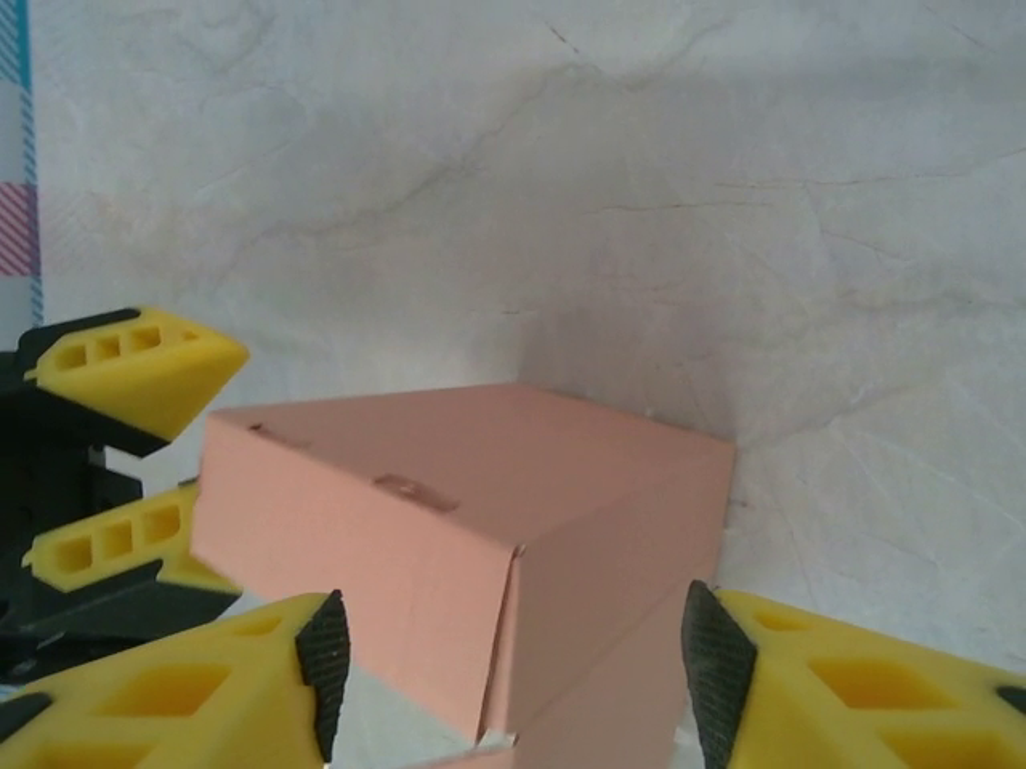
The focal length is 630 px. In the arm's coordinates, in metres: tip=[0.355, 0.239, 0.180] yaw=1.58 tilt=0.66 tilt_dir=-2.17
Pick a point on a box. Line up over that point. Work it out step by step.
Box: at (481, 513)
Spot straight below the gripper: (757, 440)
Gap right in the picture: about -0.024 m
Gap up in the picture: about 0.006 m, after correcting for the viewing angle (in raw pixels, the point is below the landing spot)
Picture right, in the arm's axes = (cos(yaw), sin(yaw)) = (cos(1.58), sin(1.58)) = (-0.009, 1.000)
Picture up, in the arm's axes = (-sin(yaw), cos(yaw)) = (-1.000, -0.009)
Move = gap right * picture right + gap up * picture up = -0.024 * (-0.009, 1.000) + 0.006 * (-1.000, -0.009) = (-0.006, -0.024) m
Target = tip + move = (0.355, 0.239) + (-0.006, -0.024) = (0.349, 0.215) m
Distance to move = sqrt((-0.006)^2 + (-0.024)^2) = 0.025 m
Already lined up (within 0.02 m)? 0.025 >= 0.02, so no
